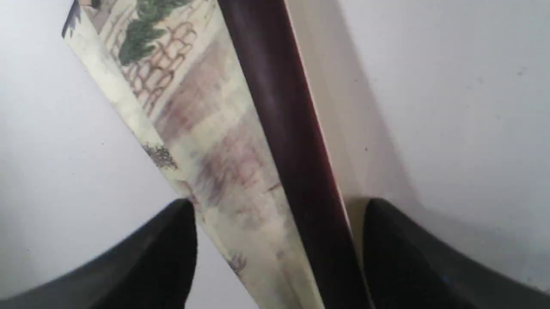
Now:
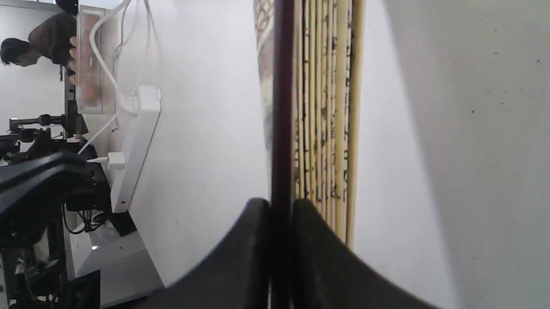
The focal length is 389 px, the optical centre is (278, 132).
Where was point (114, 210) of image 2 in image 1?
out of view
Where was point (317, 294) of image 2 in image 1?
on the gripper
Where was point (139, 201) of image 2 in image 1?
out of view
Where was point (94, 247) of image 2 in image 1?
out of view
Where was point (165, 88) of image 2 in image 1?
out of view
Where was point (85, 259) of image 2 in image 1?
out of view
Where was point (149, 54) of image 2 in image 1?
out of view
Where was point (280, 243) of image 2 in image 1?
on the gripper
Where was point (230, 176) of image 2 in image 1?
[47, 248]
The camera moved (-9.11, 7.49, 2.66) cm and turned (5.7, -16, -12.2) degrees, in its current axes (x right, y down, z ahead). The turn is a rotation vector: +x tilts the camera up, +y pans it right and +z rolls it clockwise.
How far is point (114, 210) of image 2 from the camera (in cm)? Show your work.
Same point in image 1: out of view, so can't triangulate
Depth ≈ 94.1 cm
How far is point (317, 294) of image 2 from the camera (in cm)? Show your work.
Same point in image 1: it moves with the camera, so can't triangulate
Depth ≈ 6.7 cm
